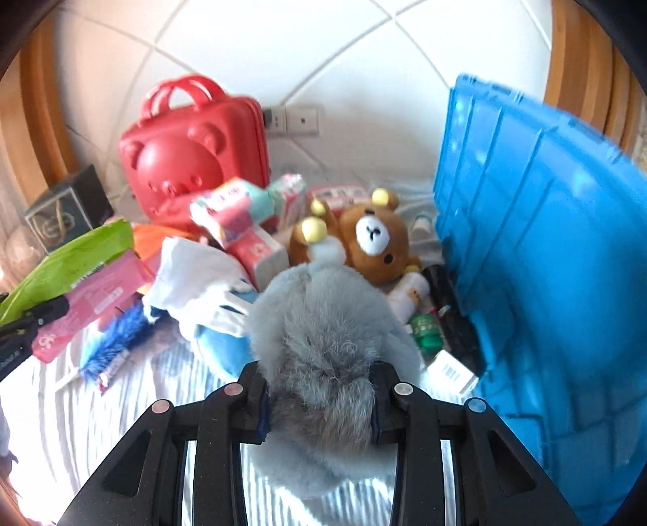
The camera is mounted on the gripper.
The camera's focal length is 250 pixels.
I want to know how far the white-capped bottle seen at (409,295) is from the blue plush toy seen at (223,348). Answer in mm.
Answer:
Somewhere around 220 mm.
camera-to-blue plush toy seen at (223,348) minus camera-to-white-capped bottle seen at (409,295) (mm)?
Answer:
Close to -87 mm.
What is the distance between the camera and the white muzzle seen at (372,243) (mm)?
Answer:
Roughly 290 mm.
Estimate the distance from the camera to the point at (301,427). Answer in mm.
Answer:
Maybe 72 mm.
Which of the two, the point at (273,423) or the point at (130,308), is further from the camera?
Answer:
The point at (130,308) is farther.
